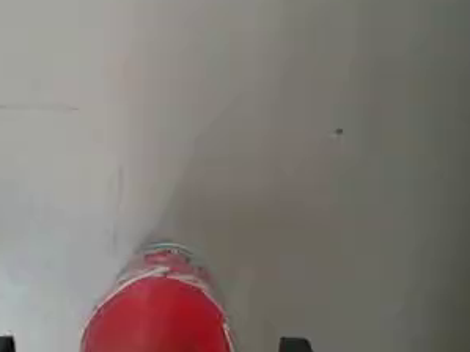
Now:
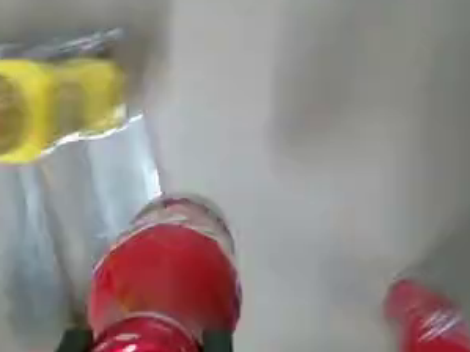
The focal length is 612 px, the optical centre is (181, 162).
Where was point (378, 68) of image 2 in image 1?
[25, 217]
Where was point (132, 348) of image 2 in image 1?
moved
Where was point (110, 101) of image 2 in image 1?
out of view
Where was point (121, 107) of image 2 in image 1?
out of view
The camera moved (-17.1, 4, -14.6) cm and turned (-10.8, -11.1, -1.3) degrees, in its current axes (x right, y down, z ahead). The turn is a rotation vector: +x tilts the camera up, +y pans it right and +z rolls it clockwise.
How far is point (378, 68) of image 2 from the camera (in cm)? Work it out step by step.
Same point in image 1: (25, 217)
Lens distortion: small
Corrected for the turn = (25, 217) rotated by (10.8, 11.1, 1.3) degrees = (147, 99)
Shift in x = 147 - 378 = -231 px
Pixels from centre = 147 - 181 = -34 px
Depth = (focal length * move right - pixels from centre * move ahead) / shift = (612 * (-17.1) - (-34) * (-14.6)) / (-231) = (-10465.2 - 496.4) / (-231) = -10961.6 / (-231) = 47.5 cm
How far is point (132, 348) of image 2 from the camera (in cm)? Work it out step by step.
Same point in image 1: it moved, so can't triangulate
Depth: about 12.9 cm
